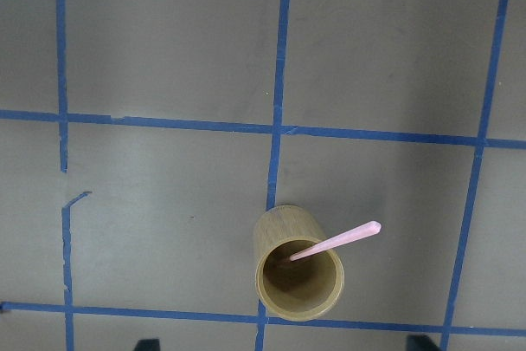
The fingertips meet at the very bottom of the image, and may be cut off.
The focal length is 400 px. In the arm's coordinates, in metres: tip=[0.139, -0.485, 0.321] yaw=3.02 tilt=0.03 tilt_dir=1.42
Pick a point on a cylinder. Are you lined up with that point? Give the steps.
Cylinder: at (299, 290)
Where the gripper would land: (261, 209)
Error right in the image: about 0.037 m
Error up in the image: about -0.077 m
Image right, in the arm's axes = (cos(yaw), sin(yaw)) = (cos(3.02), sin(3.02)) = (-0.993, 0.121)
Image up, in the arm's axes = (-sin(yaw), cos(yaw)) = (-0.121, -0.993)
Move = error right * image right + error up * image up = 0.037 * (-0.993, 0.121) + (-0.077) * (-0.121, -0.993) = (-0.027, 0.081) m
Goal = tip + move = (0.139, -0.485) + (-0.027, 0.081) = (0.112, -0.404) m
Length of the move = sqrt((-0.027)^2 + 0.081^2) = 0.085 m
Lined up (within 0.02 m)? 0.085 >= 0.02, so no
